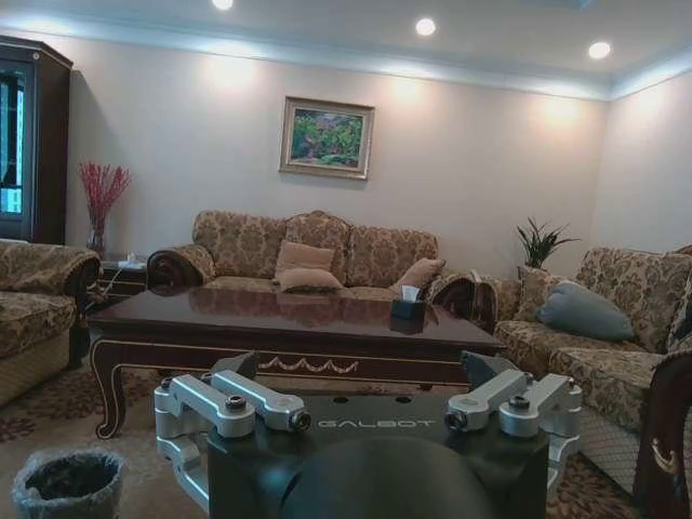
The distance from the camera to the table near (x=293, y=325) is 179.0cm.
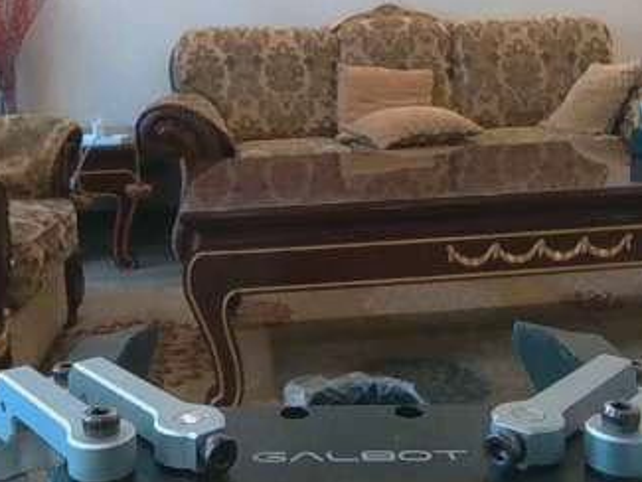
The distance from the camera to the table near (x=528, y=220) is 187.1cm.
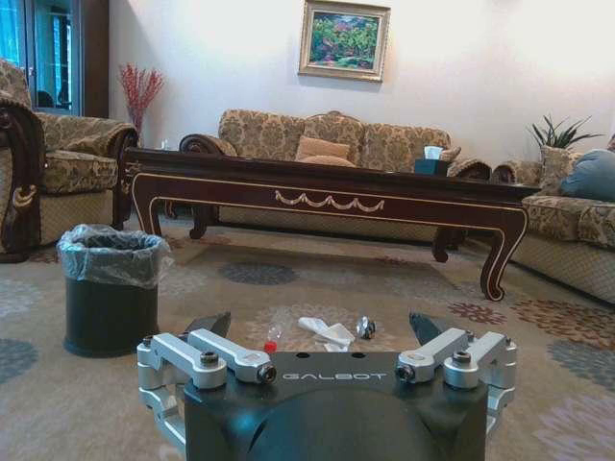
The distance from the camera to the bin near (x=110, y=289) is 88.1cm.
